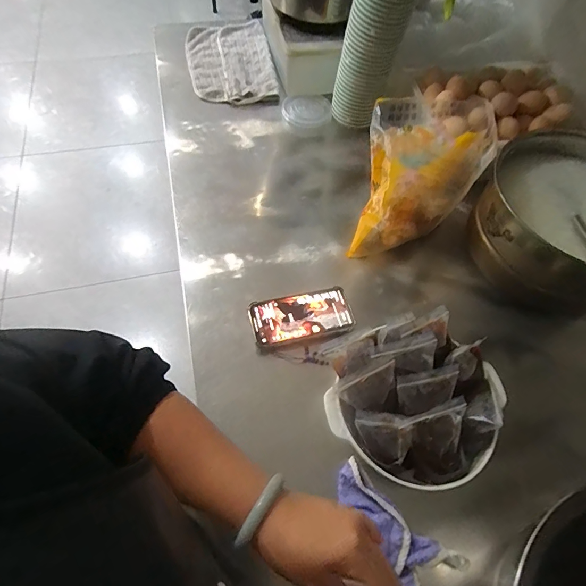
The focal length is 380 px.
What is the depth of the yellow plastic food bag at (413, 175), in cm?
64.5
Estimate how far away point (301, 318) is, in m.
0.602
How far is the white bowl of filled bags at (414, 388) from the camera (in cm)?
52.5
